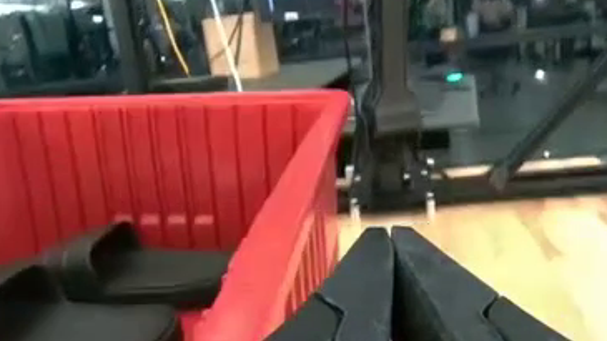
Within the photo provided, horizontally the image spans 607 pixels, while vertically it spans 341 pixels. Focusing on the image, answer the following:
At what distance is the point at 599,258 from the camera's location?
55.0 centimetres

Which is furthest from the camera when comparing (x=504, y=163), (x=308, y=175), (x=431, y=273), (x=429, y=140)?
(x=429, y=140)

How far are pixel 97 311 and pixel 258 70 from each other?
3.547 feet

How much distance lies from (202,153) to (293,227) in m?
0.427

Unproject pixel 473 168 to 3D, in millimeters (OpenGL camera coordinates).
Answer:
(282, 3, -877)

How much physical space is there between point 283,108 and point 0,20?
3.965 m

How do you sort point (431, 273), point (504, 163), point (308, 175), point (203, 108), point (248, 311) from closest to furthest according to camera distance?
point (431, 273) < point (248, 311) < point (308, 175) < point (203, 108) < point (504, 163)

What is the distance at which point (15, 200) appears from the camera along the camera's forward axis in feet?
2.171

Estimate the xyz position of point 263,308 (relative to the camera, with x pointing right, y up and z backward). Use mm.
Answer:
(-11, -39, -153)

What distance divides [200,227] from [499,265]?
0.343 metres

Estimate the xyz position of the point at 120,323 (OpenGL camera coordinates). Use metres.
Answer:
(-0.156, -0.131, -0.475)

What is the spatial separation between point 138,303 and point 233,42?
97.9 centimetres

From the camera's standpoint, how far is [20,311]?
491 mm

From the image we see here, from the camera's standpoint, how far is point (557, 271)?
541mm

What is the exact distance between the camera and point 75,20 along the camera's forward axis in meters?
3.781

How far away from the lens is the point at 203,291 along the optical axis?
546mm

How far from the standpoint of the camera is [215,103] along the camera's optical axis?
1.977 ft

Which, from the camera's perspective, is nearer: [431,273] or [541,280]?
[431,273]

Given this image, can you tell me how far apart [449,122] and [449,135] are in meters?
0.031

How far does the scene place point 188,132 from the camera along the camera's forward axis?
615mm

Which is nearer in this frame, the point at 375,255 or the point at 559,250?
the point at 375,255

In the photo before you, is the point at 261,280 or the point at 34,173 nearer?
the point at 261,280

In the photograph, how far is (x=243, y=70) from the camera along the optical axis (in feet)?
4.809
